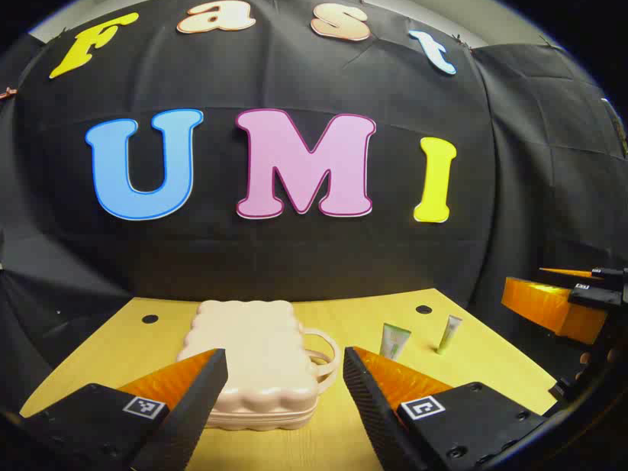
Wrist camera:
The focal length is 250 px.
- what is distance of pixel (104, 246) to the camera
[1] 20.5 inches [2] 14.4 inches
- 1
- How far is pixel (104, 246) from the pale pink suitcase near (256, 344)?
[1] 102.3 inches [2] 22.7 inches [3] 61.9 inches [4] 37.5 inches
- 2
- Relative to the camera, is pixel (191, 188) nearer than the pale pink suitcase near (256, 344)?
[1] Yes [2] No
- 2
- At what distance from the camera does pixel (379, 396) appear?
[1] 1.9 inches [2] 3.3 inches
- 2
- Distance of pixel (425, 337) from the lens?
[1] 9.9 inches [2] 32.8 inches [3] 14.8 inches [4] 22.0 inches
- 4
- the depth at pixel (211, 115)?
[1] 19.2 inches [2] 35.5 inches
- 1
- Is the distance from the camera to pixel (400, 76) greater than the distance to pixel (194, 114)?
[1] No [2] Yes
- 2
